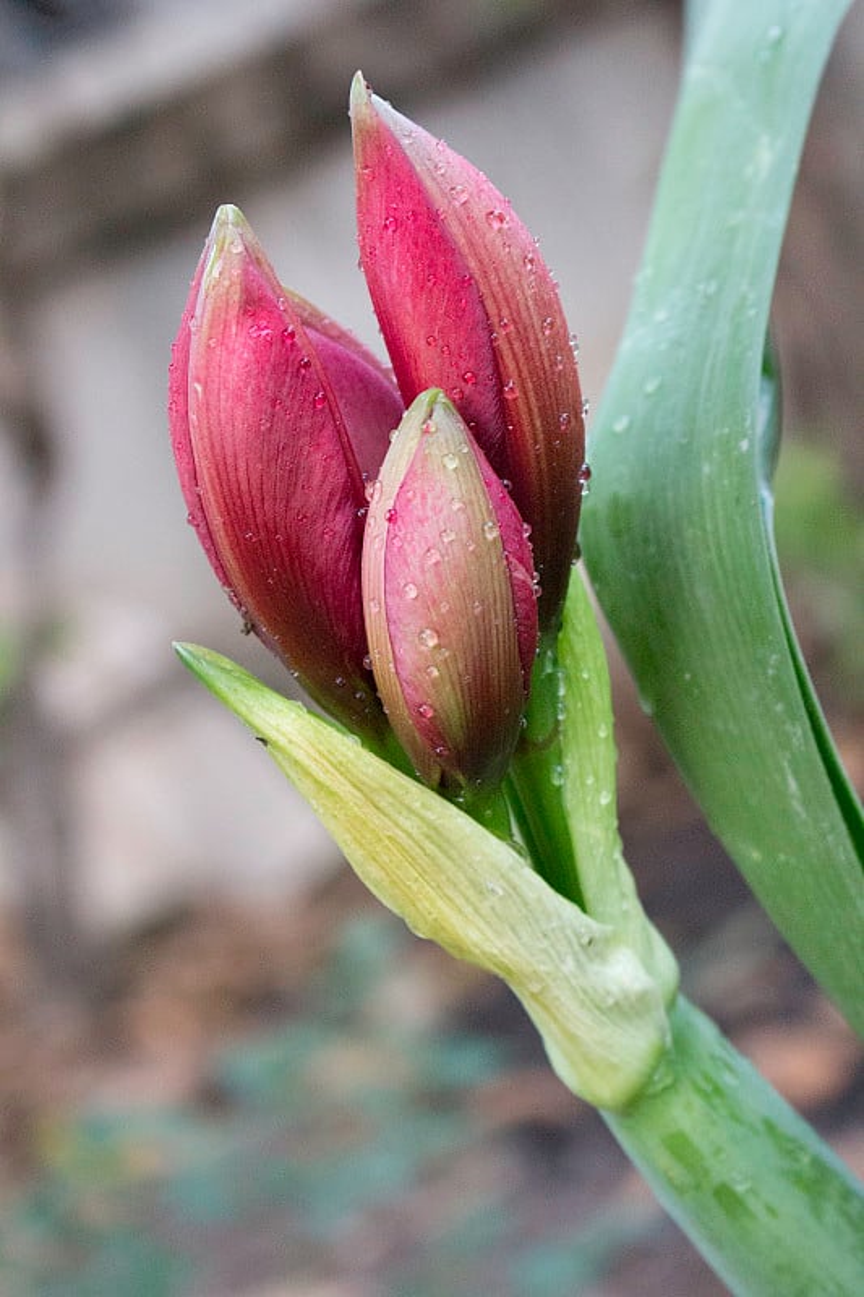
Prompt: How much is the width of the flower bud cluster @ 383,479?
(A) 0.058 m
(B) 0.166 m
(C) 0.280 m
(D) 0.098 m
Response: A

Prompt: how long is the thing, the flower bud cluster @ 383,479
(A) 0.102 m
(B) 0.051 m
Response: A

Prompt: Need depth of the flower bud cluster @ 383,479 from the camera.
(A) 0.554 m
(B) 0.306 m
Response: B

